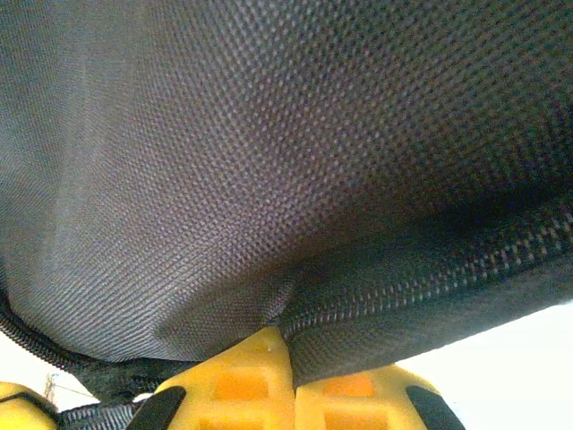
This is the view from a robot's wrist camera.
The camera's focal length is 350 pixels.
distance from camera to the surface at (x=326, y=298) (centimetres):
7
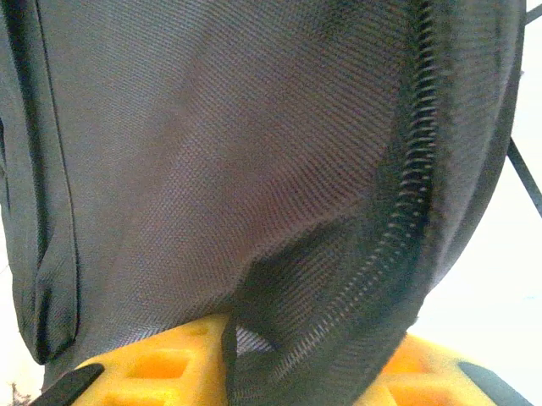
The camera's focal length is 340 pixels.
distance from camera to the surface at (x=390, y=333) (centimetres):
6
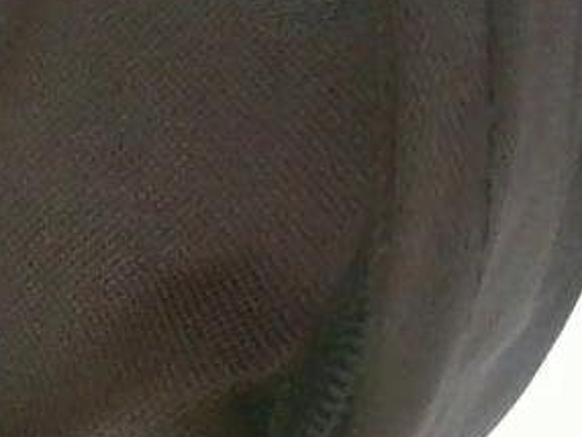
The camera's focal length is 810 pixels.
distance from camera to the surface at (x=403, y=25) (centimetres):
8
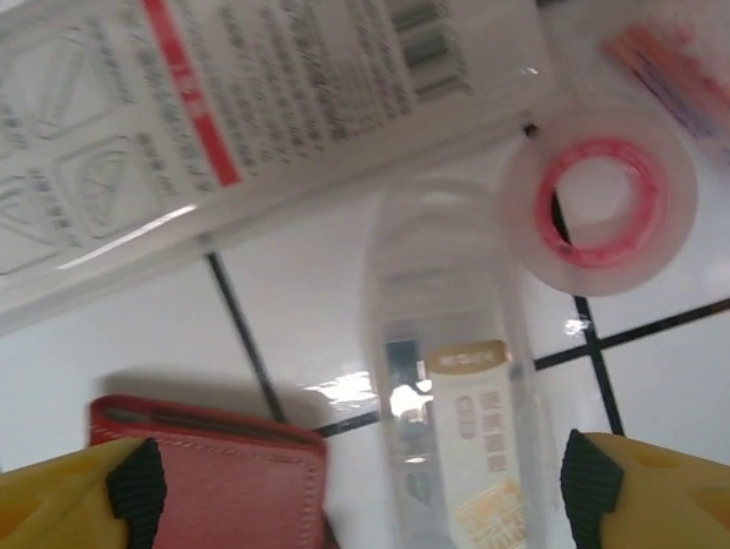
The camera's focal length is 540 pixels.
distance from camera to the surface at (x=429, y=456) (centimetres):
17
